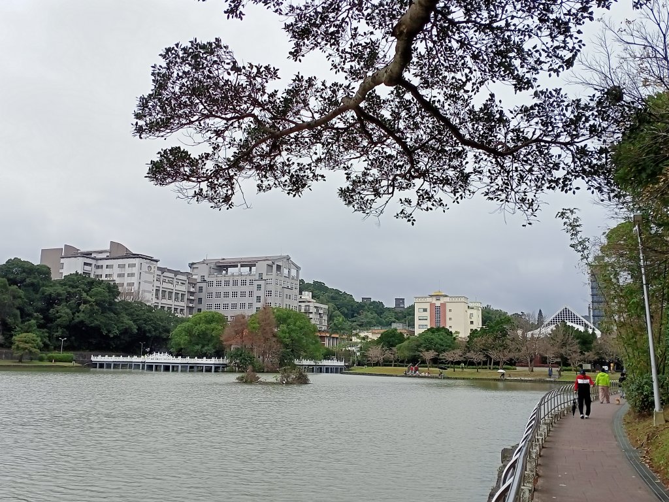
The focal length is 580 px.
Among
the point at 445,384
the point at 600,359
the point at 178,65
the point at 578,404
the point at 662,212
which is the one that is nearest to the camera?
the point at 178,65

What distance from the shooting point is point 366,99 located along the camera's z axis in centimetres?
600

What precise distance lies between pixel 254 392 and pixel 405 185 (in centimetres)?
2183

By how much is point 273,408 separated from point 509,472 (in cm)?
1525

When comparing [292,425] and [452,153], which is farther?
[292,425]

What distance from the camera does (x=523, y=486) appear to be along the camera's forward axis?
5527mm

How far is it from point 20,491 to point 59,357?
4711 centimetres

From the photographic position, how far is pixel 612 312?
1321 cm

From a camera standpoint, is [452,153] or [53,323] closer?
[452,153]

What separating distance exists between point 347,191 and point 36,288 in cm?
5547

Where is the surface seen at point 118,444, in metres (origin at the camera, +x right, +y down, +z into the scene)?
(-4.20, 3.75, 11.23)

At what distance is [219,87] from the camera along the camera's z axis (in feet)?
18.1

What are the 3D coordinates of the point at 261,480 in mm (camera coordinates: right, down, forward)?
(-1099, 3435, 8641)

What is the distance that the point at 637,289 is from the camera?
36.8 ft

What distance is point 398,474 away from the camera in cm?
922

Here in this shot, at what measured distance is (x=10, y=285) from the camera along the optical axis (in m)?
51.0

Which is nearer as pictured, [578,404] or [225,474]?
[225,474]

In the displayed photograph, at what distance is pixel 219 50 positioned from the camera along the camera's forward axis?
213 inches

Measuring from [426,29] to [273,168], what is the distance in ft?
7.02

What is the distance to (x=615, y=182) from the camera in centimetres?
587

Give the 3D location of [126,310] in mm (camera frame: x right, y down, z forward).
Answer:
(-21306, 6054, 59156)

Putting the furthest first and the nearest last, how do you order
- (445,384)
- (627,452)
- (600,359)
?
(600,359) > (445,384) > (627,452)

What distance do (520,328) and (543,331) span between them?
5034mm
